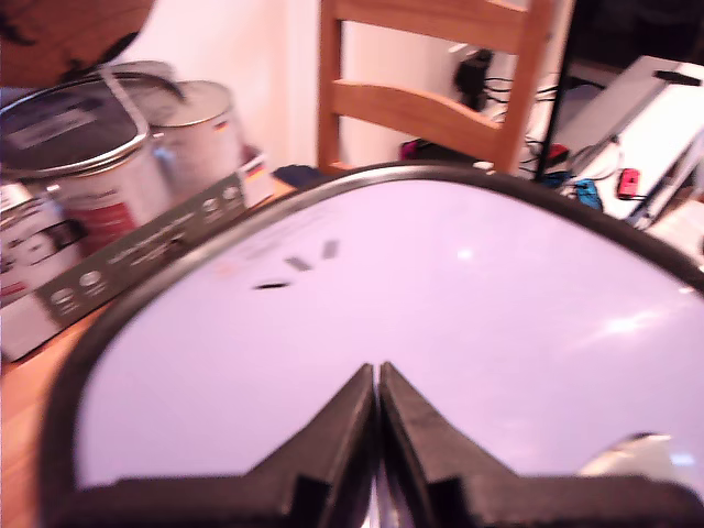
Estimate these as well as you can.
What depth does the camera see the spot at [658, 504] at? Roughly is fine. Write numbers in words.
Two inches
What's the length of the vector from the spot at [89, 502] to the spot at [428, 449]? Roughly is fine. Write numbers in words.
Two inches
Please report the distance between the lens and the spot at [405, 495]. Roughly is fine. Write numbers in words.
Four inches
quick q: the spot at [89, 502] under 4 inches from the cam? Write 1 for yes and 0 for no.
1
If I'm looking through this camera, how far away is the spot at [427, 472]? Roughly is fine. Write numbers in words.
Three inches
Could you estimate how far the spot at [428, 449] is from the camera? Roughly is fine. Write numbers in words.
Three inches
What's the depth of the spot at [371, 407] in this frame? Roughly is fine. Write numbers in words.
Four inches
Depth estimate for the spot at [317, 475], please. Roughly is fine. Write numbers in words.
Three inches
